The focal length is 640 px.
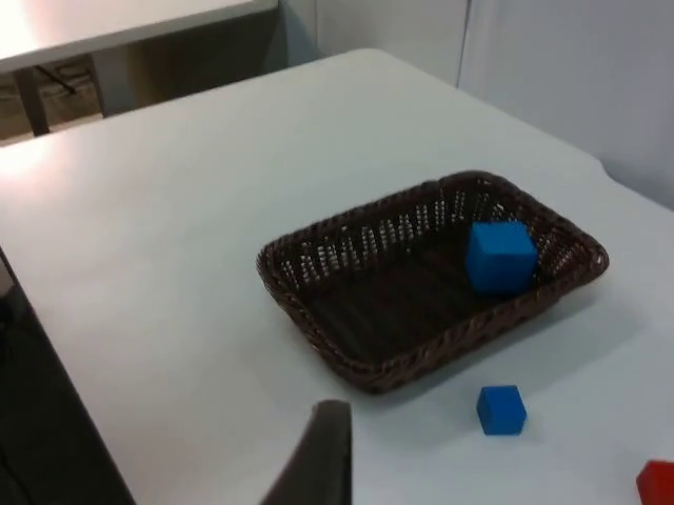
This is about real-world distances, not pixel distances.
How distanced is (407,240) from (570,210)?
8.97 inches

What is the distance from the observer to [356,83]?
3.395 feet

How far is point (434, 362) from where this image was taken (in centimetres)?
55.0

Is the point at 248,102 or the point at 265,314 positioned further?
the point at 248,102

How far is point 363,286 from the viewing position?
64.9 cm

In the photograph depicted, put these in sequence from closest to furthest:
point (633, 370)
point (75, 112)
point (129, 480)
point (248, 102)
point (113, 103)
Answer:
point (129, 480) → point (633, 370) → point (248, 102) → point (113, 103) → point (75, 112)

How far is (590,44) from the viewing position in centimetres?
81.4

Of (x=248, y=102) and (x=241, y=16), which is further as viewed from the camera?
(x=241, y=16)

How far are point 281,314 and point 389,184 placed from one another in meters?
0.265

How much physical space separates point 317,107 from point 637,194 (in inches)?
18.10

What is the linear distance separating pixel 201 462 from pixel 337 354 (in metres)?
0.136

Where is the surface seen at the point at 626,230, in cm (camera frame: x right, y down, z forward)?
(33.6, -4.6, 75.0)

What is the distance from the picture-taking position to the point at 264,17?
55.71 inches

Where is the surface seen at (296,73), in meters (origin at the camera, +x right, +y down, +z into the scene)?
(-0.065, -0.326, 1.062)

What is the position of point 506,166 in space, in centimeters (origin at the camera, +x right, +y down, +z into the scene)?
(22.4, -13.7, 85.0)

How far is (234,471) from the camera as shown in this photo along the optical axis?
0.500m

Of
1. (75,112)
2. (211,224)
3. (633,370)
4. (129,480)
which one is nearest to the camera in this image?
(129,480)

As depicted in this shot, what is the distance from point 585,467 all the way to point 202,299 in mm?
379

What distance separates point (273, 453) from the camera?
0.513 metres

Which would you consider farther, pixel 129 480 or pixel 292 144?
pixel 292 144

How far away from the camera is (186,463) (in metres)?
0.506

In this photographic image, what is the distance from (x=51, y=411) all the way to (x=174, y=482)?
3.609 feet

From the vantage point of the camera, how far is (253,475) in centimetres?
49.9
